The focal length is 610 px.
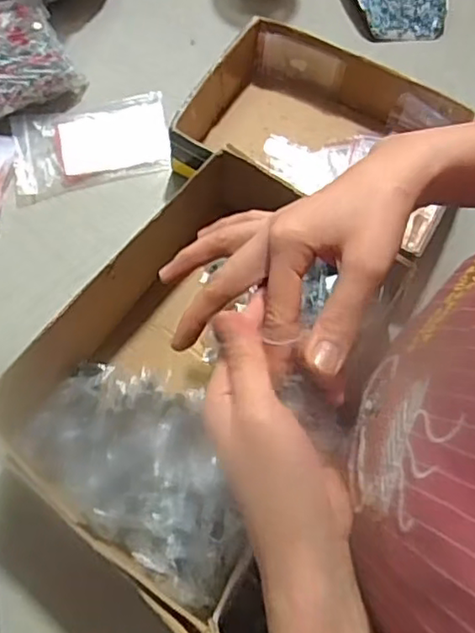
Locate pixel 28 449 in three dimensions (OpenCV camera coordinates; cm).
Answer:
(-14.9, 8.7, 47.8)

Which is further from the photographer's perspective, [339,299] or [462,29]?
[462,29]

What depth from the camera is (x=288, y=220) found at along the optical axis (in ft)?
1.13

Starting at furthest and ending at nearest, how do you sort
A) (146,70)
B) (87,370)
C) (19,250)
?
(146,70) > (19,250) > (87,370)

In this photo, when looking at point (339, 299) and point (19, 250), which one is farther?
point (19, 250)

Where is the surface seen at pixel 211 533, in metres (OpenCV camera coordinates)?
(-0.016, 0.129, 0.434)

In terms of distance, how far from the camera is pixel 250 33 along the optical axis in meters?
0.58

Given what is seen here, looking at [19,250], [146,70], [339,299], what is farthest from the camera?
[146,70]

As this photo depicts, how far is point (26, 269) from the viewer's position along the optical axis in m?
0.57

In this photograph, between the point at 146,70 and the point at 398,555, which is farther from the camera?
the point at 146,70

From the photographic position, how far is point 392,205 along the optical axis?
0.34m

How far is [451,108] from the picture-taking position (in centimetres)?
55.8

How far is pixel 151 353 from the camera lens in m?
0.53

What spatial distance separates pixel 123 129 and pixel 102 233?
0.382 feet

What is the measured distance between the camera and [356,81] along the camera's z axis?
0.59 metres

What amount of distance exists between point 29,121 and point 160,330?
0.26 metres

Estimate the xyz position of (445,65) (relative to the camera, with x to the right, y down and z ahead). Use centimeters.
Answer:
(24.5, -29.4, 66.4)

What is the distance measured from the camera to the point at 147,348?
0.53m

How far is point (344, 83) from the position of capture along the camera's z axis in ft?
1.99

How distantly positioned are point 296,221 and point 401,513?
15.0 centimetres

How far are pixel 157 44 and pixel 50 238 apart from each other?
0.850 ft

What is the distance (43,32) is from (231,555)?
49.6 cm
